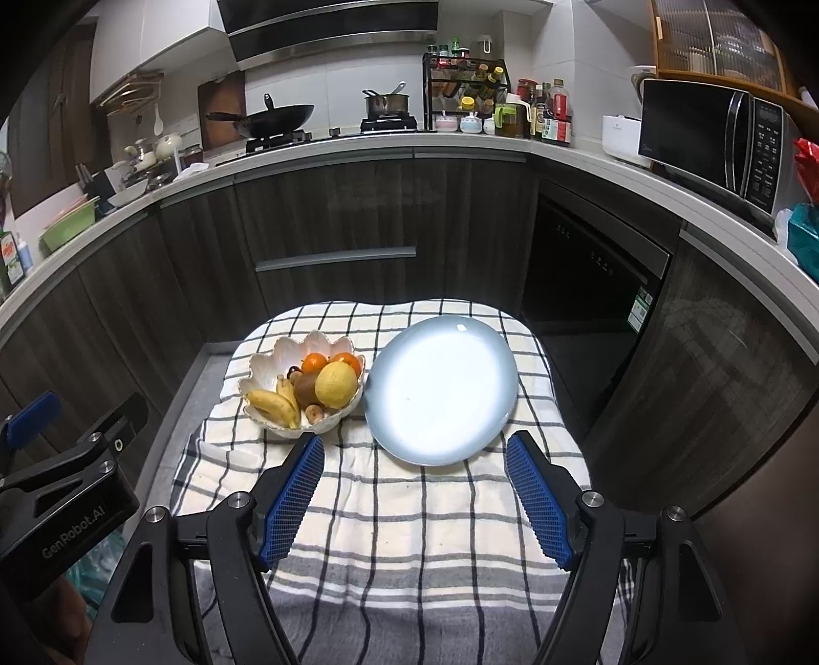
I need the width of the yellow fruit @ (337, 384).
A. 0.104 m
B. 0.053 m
B.
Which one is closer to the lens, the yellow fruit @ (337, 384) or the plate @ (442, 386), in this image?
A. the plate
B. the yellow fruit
B.
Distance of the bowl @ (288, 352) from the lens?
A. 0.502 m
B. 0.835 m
A.
